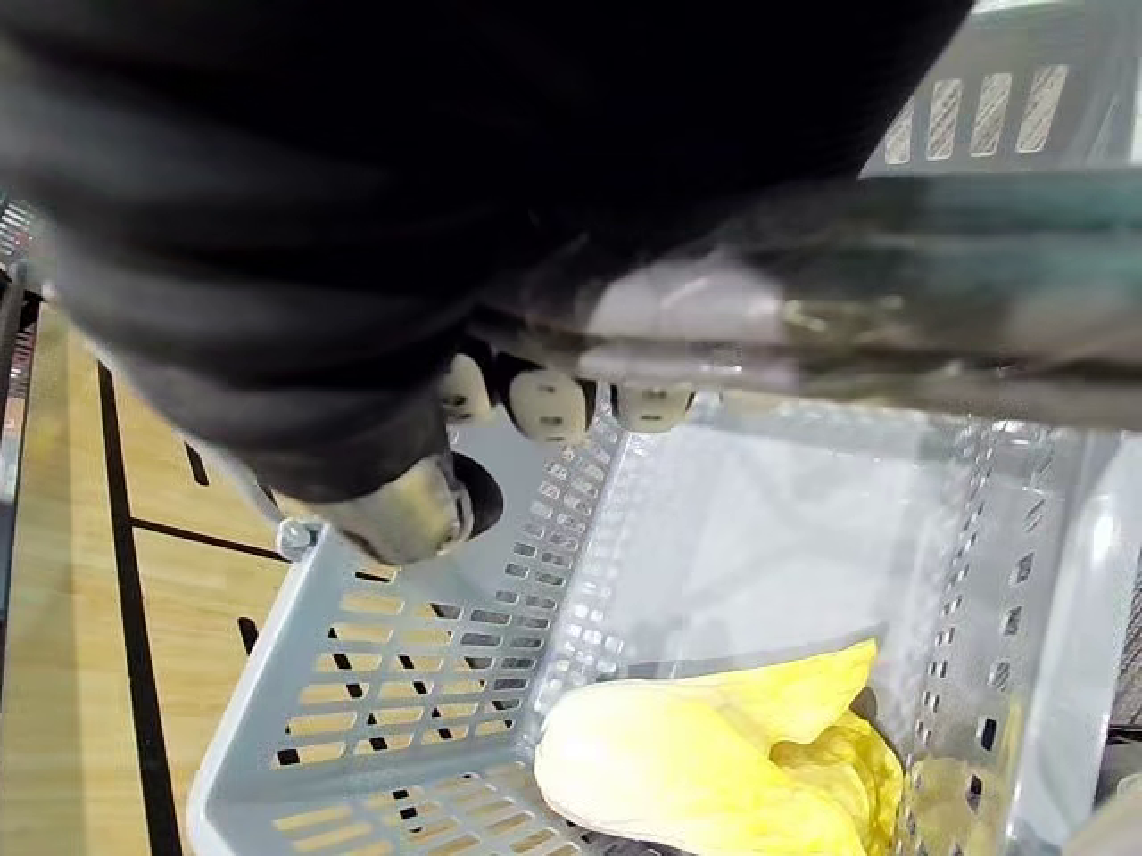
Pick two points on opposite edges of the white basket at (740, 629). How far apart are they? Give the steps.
Real span ~ 26.3 cm
Endpoints: (266, 629), (1123, 629)
Span in the image = 1123 - 266 = 857 px
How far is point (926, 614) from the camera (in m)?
0.282
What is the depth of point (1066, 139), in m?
0.177
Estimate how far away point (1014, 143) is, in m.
0.188
